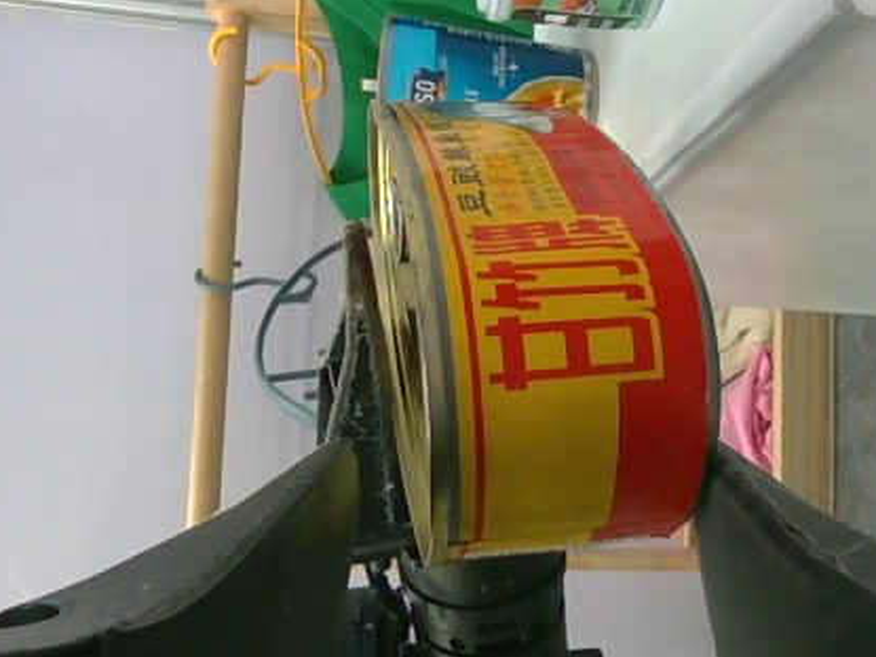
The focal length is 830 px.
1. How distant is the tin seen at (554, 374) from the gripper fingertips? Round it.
4 centimeters
